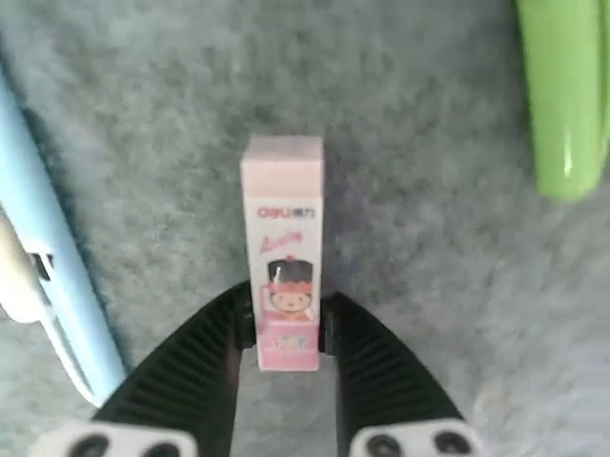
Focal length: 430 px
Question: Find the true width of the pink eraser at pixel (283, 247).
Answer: 0.016 m

